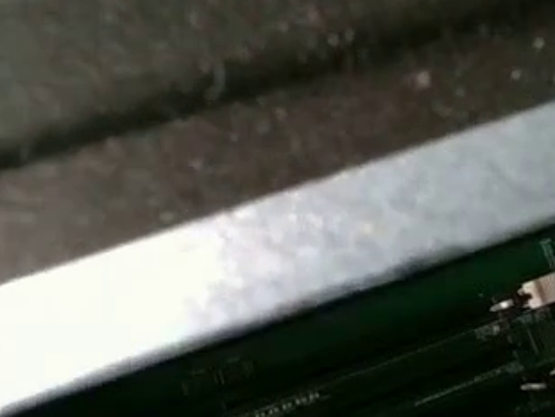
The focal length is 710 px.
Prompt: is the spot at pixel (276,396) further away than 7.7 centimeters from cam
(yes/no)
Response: Yes.

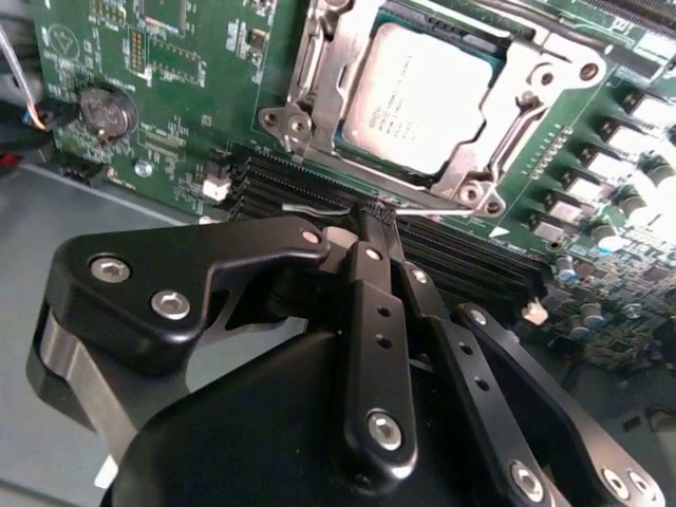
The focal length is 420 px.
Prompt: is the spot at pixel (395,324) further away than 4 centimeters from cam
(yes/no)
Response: Yes.

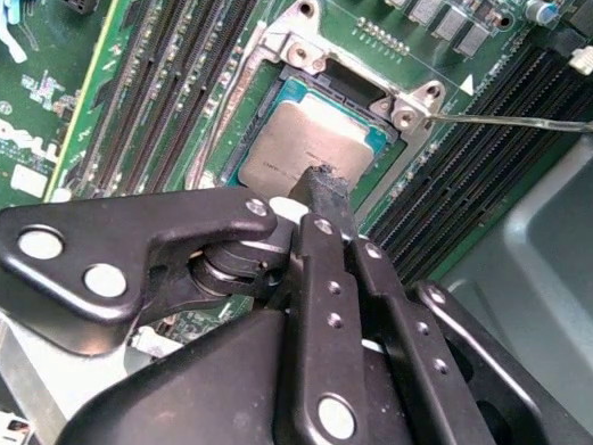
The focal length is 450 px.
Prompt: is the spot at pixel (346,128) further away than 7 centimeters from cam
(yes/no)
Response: Yes.

